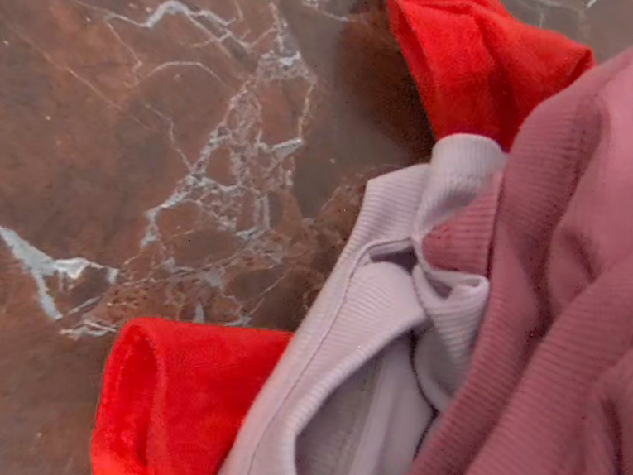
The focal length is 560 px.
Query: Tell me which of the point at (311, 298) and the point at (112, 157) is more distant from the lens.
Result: point at (311, 298)
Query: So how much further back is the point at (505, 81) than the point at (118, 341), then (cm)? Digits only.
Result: 6.4
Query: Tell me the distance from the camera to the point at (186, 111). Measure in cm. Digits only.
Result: 17.9
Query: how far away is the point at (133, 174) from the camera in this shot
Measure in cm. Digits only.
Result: 16.8
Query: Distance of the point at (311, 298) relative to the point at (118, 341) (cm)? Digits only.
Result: 6.9
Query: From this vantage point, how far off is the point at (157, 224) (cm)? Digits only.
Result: 17.0
